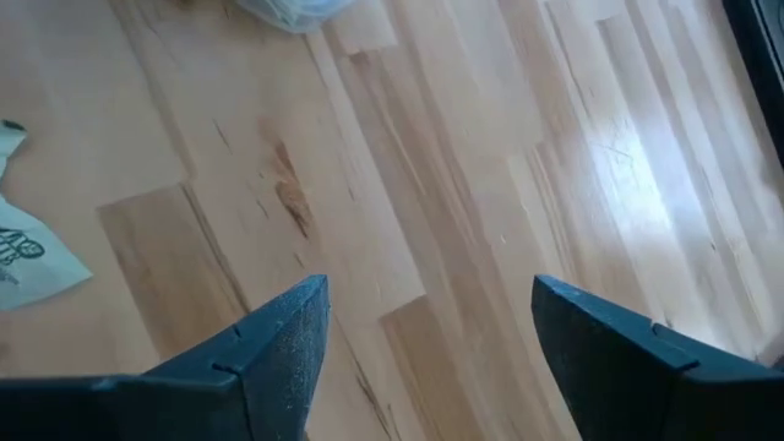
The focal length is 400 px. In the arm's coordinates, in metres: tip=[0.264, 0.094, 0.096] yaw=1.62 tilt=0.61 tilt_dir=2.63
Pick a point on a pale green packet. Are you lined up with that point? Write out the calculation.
Pale green packet: at (42, 270)
Where the gripper would land if lowered straight down: (345, 284)
Gap right in the image ≈ -0.128 m
Gap up in the image ≈ 0.006 m
Image right, in the arm's axes = (cos(yaw), sin(yaw)) = (cos(1.62), sin(1.62)) = (-0.049, 0.999)
Image up, in the arm's axes = (-sin(yaw), cos(yaw)) = (-0.999, -0.049)
Move = gap right × image right + gap up × image up = -0.128 × (-0.049, 0.999) + 0.006 × (-0.999, -0.049) = (0.000, -0.128) m
New position = tip + move = (0.264, 0.094) + (0.000, -0.128) = (0.264, -0.034) m
Distance to move = √(0.000² + (-0.128)²) = 0.128 m
Lined up (within 0.02 m)? 0.128 ≥ 0.02, so no
